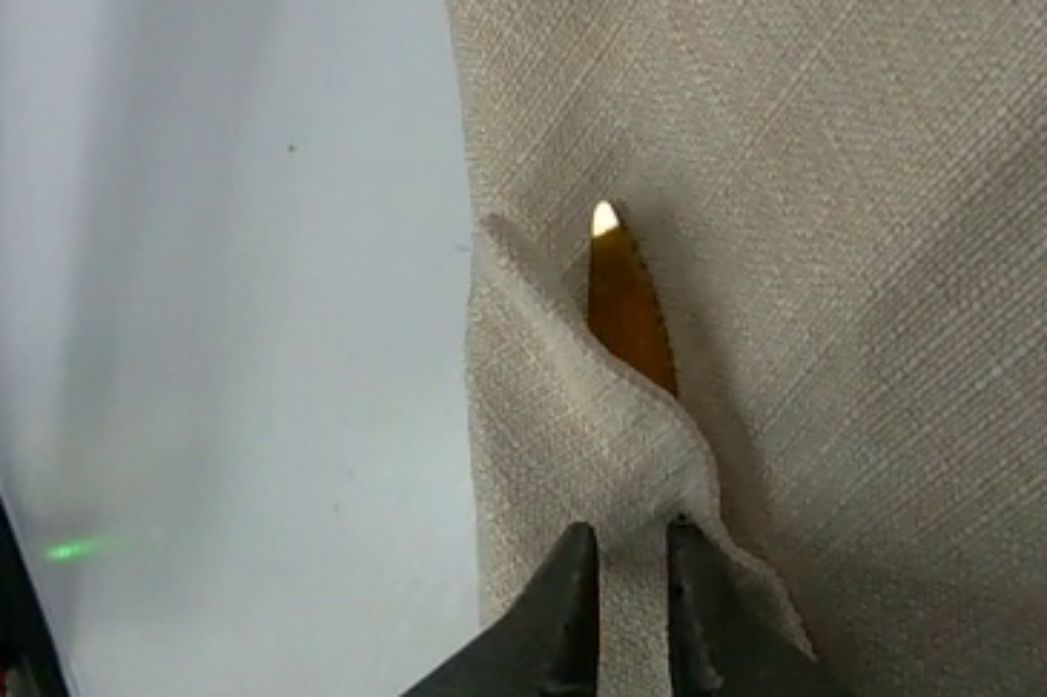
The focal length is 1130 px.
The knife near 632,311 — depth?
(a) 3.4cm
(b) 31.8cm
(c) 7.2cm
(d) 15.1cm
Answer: d
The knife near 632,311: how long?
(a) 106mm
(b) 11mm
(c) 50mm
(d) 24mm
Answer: d
